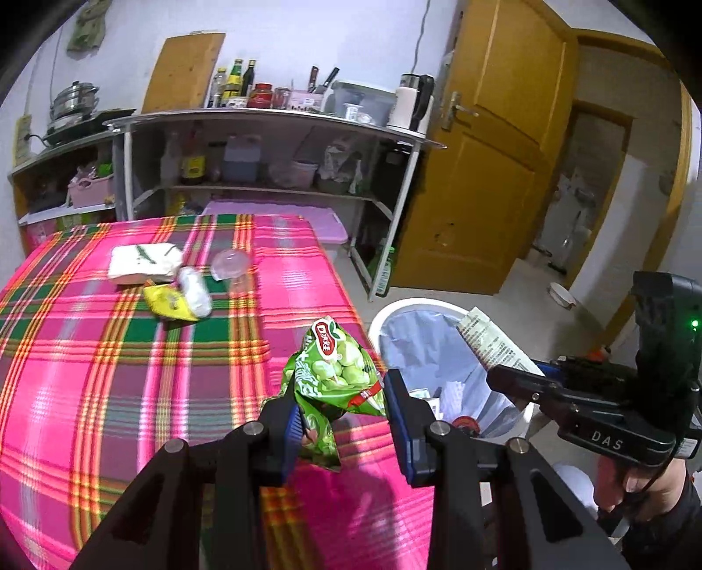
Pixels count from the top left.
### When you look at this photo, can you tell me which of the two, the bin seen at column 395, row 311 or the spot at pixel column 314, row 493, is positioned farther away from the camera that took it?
the bin seen at column 395, row 311

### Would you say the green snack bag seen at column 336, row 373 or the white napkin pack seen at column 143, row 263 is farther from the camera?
the white napkin pack

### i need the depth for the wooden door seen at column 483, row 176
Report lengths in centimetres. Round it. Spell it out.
one hundred four centimetres

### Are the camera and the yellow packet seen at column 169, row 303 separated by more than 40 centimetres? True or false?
false

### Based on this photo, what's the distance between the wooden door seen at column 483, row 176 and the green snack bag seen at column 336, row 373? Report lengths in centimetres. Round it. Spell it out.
one hundred twenty-nine centimetres

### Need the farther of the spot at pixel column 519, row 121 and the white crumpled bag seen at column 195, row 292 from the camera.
the spot at pixel column 519, row 121

